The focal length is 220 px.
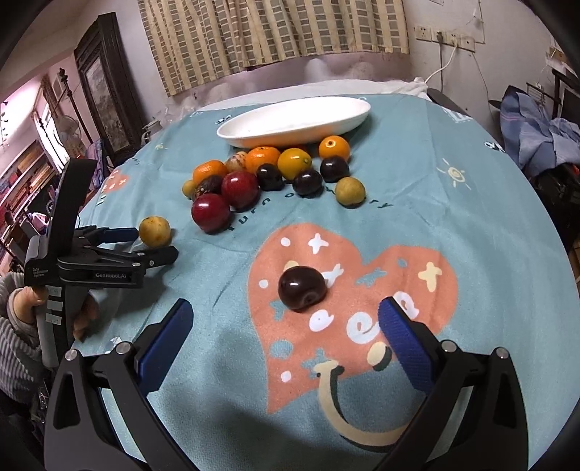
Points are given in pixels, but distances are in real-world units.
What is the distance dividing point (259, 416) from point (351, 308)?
8.7 cm

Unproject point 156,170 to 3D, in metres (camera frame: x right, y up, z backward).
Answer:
(-0.274, 0.140, -0.394)

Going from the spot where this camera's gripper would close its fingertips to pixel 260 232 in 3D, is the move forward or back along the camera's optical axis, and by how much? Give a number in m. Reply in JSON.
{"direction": "forward", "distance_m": 0.070}

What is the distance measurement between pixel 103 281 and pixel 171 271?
72mm

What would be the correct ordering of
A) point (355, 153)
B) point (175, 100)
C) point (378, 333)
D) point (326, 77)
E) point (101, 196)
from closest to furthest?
point (378, 333), point (355, 153), point (101, 196), point (326, 77), point (175, 100)

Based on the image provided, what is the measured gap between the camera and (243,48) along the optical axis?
77.8 cm

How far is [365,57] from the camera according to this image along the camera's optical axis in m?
0.80

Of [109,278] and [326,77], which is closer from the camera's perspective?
[109,278]

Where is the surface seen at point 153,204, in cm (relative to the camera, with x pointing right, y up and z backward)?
(-21.2, 5.1, -30.5)

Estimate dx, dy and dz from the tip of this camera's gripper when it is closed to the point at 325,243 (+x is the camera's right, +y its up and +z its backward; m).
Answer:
(0.030, 0.031, -0.049)

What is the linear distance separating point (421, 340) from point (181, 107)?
1618 millimetres

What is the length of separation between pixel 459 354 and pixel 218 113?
72.2 cm

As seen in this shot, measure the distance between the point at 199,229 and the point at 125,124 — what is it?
1.69 m

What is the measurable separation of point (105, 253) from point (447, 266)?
259 mm

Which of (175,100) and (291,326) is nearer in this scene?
(291,326)

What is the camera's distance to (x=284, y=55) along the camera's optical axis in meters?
0.81

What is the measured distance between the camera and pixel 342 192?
0.20m

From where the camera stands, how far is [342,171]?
224 millimetres

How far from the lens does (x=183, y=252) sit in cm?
20.7

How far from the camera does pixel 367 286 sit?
13.0 cm

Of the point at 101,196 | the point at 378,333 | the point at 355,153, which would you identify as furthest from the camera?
the point at 101,196

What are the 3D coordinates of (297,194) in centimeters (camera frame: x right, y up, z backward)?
(1.1, 4.5, -23.3)

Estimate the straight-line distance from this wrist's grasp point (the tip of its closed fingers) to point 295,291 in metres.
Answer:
0.009

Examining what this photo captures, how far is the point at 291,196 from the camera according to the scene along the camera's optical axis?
230 millimetres

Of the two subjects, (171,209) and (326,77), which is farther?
(326,77)

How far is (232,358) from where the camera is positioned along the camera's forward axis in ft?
0.41

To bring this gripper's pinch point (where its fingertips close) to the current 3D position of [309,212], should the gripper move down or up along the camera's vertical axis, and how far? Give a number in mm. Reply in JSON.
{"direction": "up", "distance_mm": 59}
